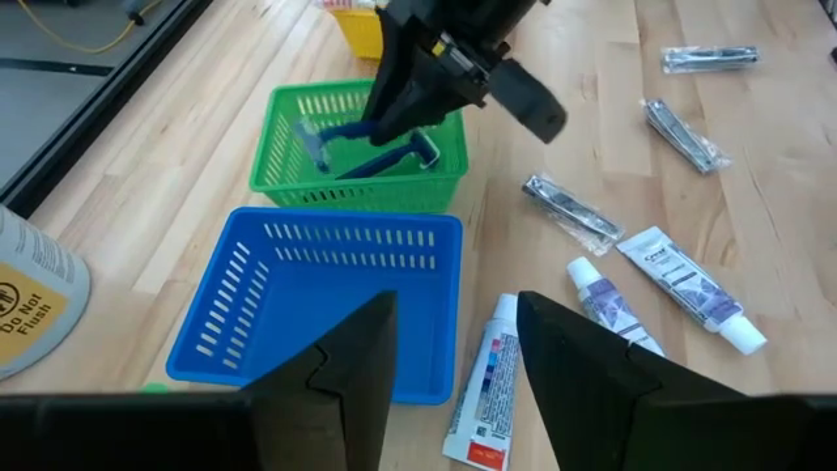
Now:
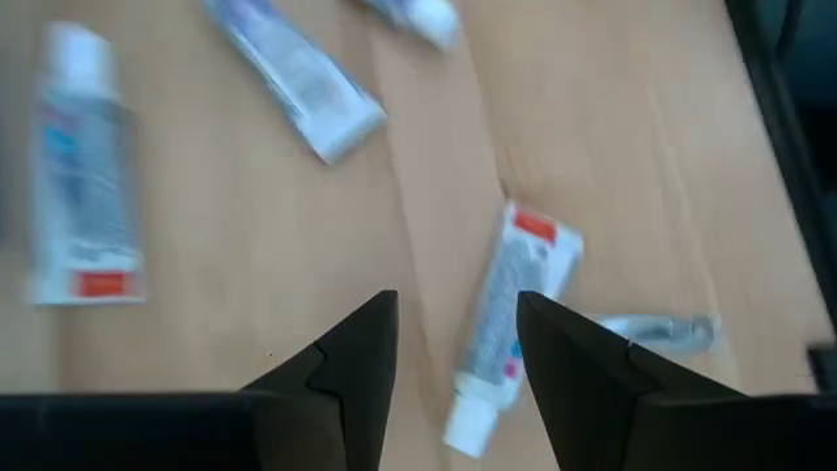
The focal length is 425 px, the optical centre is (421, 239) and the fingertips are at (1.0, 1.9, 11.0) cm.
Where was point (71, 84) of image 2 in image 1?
[505, 326]
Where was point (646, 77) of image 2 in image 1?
out of view
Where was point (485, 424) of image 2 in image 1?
out of view
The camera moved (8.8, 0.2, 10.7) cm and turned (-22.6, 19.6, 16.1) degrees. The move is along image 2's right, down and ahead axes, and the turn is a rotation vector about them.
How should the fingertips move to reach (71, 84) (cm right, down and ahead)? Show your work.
Same point in image 1: (505, 326)
Lens distortion: small
Corrected for the turn = (505, 326) rotated by (22.6, -19.6, -16.1) degrees = (355, 151)
Parallax in x = 355 - 71 = 284 px
Pixels from centre = 355 - 421 = -66 px
Depth = (focal length * move right - pixels from centre * move ahead) / parallax = (425 * 8.8 - (-66) * 10.7) / 284 = (3740 - (-706.2)) / 284 = 4446.2 / 284 = 15.7 cm
Right of the camera ≈ -13.1 cm
Down from the camera ≈ -5.8 cm
Offset = (right, down, depth) - fingertips = (-13.1, -5.8, 15.7) - (1.0, 1.9, 11.0) = (-14.1, -7.7, 4.7) cm
If I closed now, would that point be between the fingertips? no
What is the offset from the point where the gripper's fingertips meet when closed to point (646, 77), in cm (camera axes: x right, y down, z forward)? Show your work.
Same point in image 1: out of view, so can't triangulate
Depth ≈ 22.0 cm
Right of the camera ≈ 11.8 cm
Down from the camera ≈ -8.5 cm
Offset = (right, down, depth) - fingertips = (11.8, -8.5, 22.0) - (1.0, 1.9, 11.0) = (10.8, -10.4, 11.0) cm
If I closed now, would that point be between the fingertips? no
